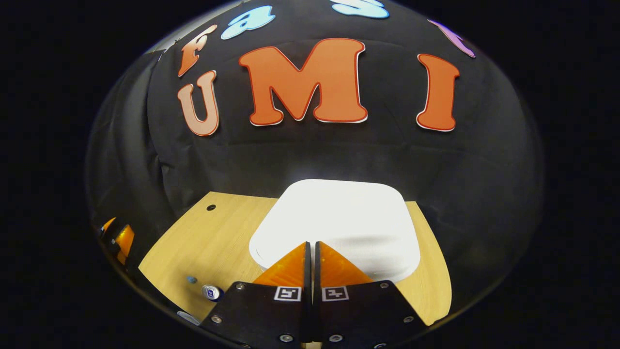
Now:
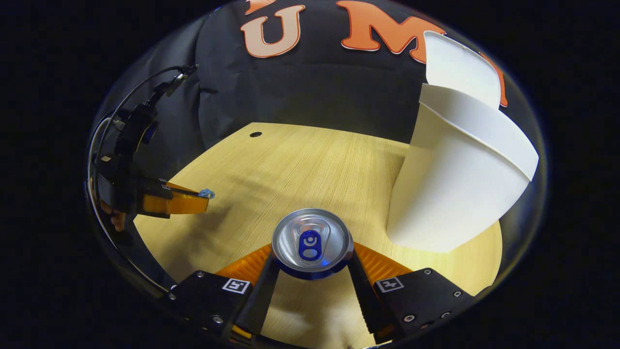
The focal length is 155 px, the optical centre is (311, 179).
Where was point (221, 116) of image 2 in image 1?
[183, 188]
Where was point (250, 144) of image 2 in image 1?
[206, 218]
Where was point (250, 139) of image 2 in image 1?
[207, 213]
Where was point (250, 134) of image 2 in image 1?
[206, 208]
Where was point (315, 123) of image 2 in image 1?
[255, 193]
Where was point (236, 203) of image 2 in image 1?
[200, 270]
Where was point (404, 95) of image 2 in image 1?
[319, 162]
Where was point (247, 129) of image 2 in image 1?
[204, 201]
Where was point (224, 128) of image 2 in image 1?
[188, 197]
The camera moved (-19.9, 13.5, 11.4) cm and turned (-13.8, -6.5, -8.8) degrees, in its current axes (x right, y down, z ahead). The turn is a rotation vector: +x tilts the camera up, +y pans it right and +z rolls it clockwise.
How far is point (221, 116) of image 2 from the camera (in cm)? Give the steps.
In image 1: (183, 188)
Lens distortion: too large to triangulate
Depth by eye: about 62.4 cm
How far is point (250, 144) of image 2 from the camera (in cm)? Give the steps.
In image 1: (206, 218)
Lens distortion: too large to triangulate
Depth by eye: about 55.9 cm
